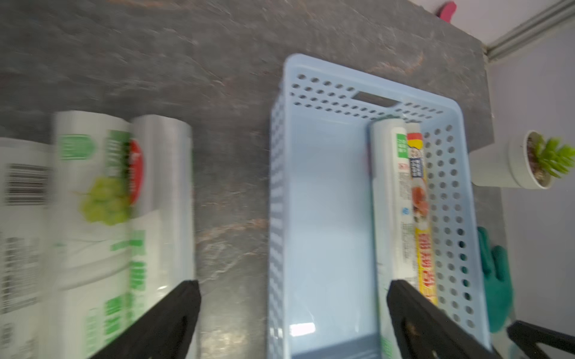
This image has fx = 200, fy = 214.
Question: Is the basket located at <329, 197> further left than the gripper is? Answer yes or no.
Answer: no

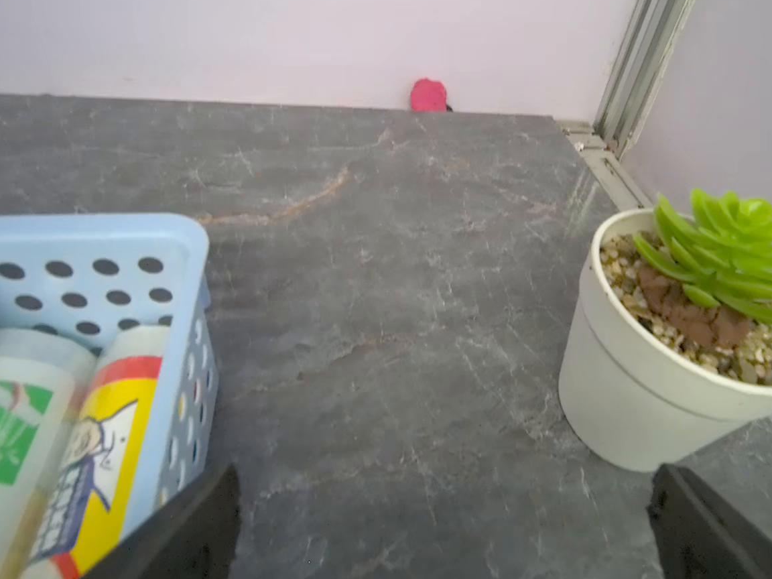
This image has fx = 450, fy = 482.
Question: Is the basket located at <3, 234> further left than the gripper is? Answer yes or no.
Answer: yes

